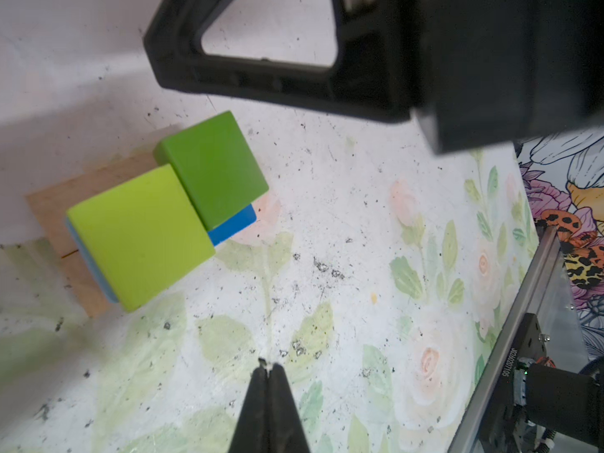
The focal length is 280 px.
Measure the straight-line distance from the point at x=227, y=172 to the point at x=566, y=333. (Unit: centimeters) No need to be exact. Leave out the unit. 68
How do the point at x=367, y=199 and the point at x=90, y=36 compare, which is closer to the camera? point at x=90, y=36
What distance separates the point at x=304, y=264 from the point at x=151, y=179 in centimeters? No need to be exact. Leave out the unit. 12
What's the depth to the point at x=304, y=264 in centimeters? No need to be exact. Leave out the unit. 19
